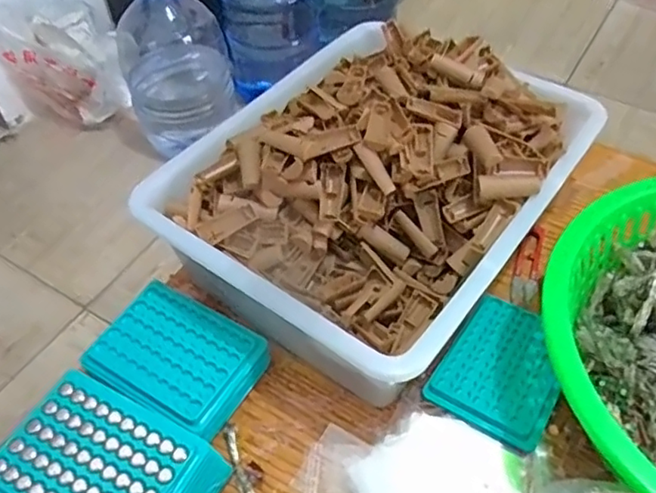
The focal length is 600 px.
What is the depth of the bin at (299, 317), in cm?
54.7
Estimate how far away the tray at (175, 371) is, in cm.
50.7
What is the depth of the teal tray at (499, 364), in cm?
50.1
